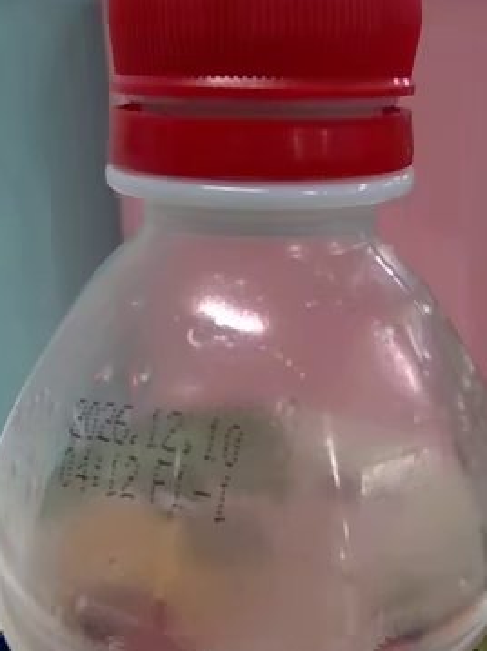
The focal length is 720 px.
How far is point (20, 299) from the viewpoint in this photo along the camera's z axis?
0.295 meters

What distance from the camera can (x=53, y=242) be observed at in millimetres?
292

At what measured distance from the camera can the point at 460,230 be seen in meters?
0.200

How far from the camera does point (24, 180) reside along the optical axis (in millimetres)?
280

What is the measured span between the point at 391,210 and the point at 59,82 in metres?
0.148

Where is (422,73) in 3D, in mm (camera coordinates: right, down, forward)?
(44, -61, 179)

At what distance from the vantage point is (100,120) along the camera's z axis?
11.30 inches

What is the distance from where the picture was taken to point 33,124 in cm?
27.4

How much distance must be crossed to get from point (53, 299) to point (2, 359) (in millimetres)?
34

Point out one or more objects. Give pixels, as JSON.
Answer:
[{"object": "bottle", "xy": [257, 482]}]

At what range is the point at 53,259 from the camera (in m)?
0.294

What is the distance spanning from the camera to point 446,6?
0.173m

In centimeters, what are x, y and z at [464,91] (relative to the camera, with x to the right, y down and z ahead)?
(5.6, -5.9, 18.4)
